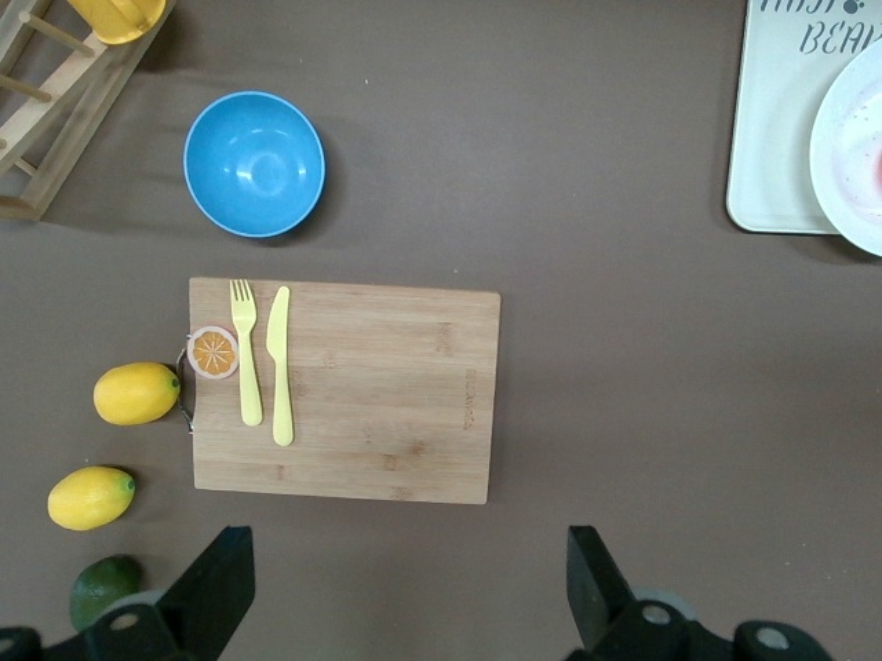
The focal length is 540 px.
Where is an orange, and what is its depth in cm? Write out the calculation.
Position in the image: (212, 350)
Edge pixels: (212, 327), (212, 378)
Span in the image = 378 - 327 = 51 px
Actual span ≈ 5.5 cm
Depth = focal length * actual span / span in the image = 540 * 5.5 / 51 = 58.2 cm
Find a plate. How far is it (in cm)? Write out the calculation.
Position in the image: (846, 131)
Edge pixels: (846, 66), (846, 237)
Span in the image = 237 - 66 = 171 px
Actual span ≈ 17.0 cm
Depth = focal length * actual span / span in the image = 540 * 17.0 / 171 = 53.7 cm
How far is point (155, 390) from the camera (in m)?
0.543
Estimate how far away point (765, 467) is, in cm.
60.2
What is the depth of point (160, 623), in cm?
10.4
